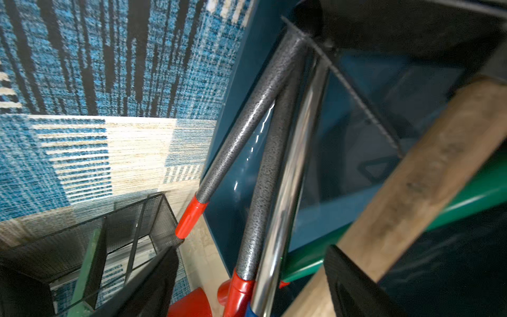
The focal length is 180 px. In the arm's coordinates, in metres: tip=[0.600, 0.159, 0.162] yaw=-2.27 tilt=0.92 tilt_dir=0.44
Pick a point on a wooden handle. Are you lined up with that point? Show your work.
Wooden handle: at (446, 157)
Where the gripper would land if lowered vertically: (355, 199)
Gap right in the picture ≈ 0.061 m
Gap up in the picture ≈ 0.051 m
Picture right, in the arm's axes = (cos(yaw), sin(yaw)) = (cos(-2.27), sin(-2.27)) = (-0.644, -0.765)
Picture up, in the arm's axes = (-sin(yaw), cos(yaw)) = (0.765, -0.644)
Move = gap right * picture right + gap up * picture up = 0.061 * (-0.644, -0.765) + 0.051 * (0.765, -0.644) = (0.000, -0.080) m
Target = tip + move = (0.600, 0.159) + (0.000, -0.080) = (0.600, 0.079) m
Distance to move = sqrt(0.000^2 + (-0.080)^2) = 0.080 m
Lined up (within 0.02 m)? 0.080 >= 0.02, so no
